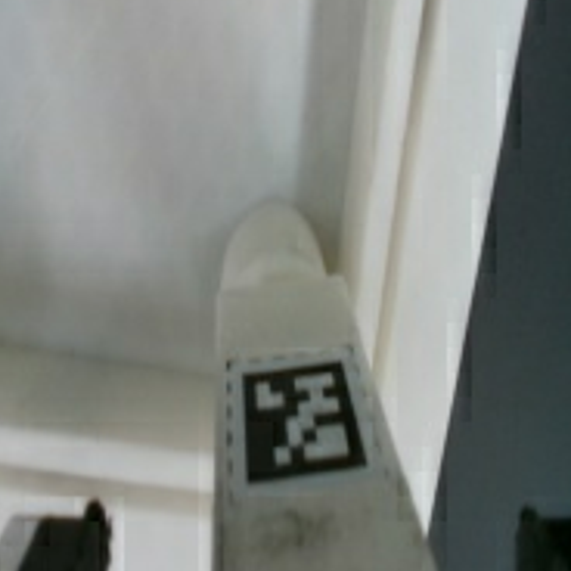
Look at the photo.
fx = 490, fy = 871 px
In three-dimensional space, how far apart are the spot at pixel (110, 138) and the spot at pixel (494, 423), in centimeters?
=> 13.9 cm
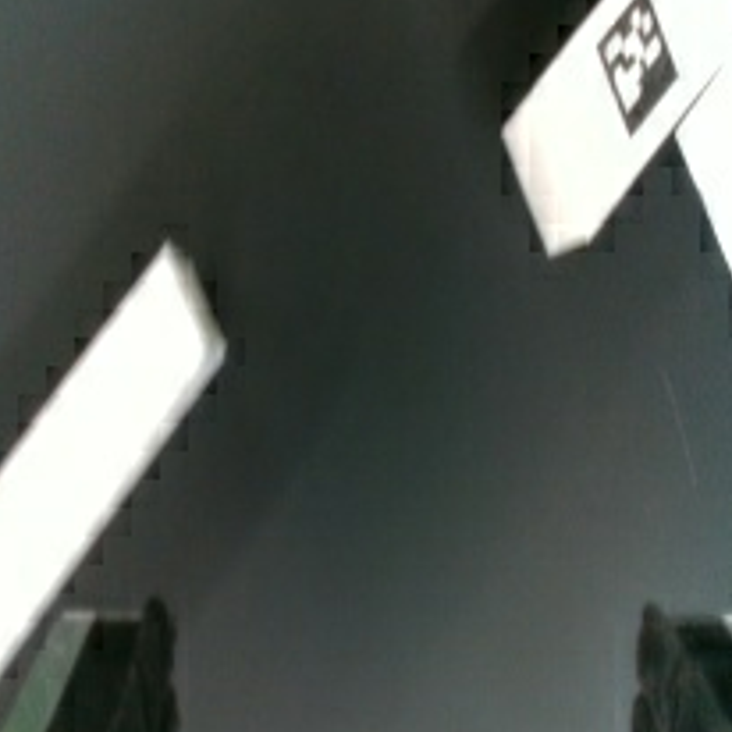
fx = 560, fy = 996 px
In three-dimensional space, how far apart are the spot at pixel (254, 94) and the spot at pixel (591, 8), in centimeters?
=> 12.4 cm
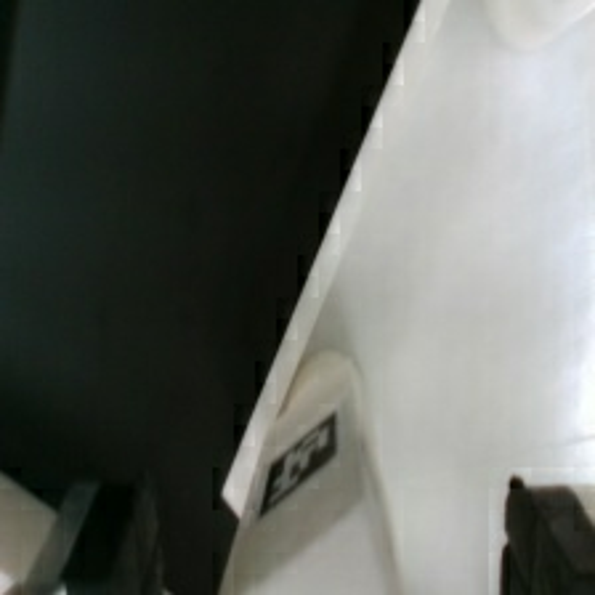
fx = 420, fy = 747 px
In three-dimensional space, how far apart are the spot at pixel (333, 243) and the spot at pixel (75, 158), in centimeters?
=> 10.5 cm
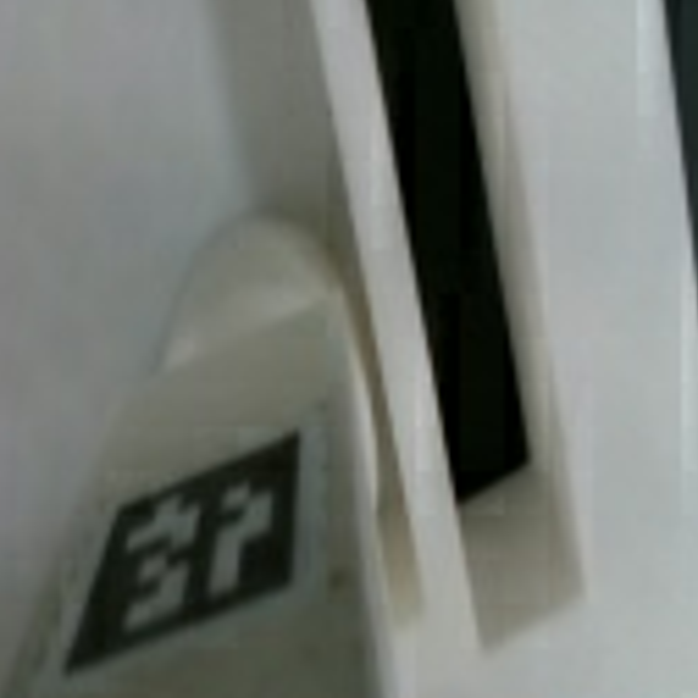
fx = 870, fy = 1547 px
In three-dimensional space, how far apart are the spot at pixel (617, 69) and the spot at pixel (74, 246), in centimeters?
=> 8.6 cm
